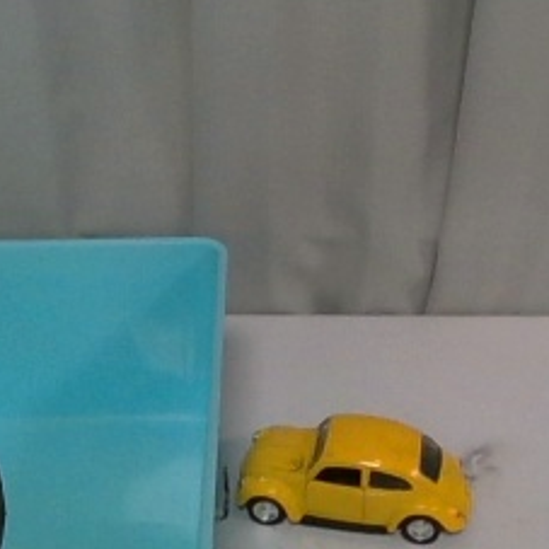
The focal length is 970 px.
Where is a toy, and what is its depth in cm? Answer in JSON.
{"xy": [361, 472], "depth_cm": 42.1}
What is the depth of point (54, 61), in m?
0.479
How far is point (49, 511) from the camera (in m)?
0.445
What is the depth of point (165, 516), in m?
0.442
